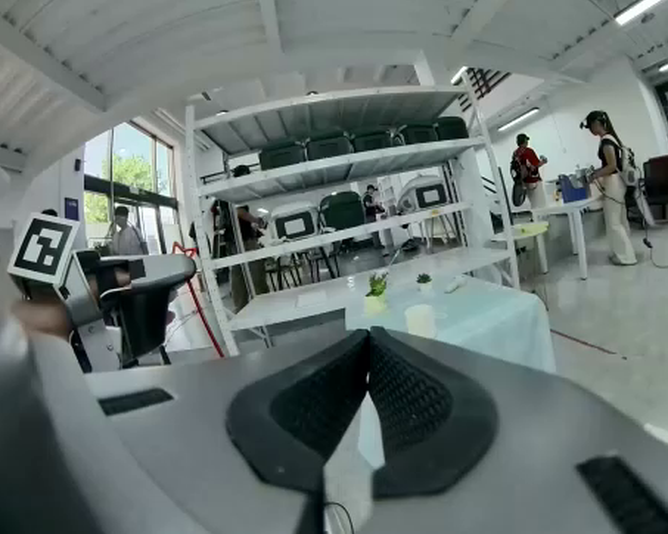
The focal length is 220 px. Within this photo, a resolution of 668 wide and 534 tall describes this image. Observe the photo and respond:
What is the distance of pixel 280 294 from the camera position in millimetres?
1732

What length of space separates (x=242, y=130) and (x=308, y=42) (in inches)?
48.24

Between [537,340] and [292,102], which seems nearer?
[537,340]

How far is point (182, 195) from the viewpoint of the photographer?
20.965ft

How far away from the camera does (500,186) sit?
48.60 inches

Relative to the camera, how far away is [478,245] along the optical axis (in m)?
1.763

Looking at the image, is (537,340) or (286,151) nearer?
(537,340)

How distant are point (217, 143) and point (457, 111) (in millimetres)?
2175

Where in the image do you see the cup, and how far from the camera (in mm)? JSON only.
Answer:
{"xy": [422, 320], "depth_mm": 654}

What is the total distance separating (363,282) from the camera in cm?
154.3

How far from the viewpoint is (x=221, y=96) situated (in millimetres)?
4173

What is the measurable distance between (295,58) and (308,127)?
2.789ft

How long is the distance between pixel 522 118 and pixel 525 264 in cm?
384.4

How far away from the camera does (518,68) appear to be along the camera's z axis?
1.596m

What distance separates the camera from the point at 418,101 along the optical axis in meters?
1.292

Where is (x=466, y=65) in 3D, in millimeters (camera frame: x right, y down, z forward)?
(1531, -2376, 1664)

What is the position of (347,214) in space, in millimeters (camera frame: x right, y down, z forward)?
(83, -342, 1434)

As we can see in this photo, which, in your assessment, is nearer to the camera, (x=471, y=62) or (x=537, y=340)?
(x=537, y=340)
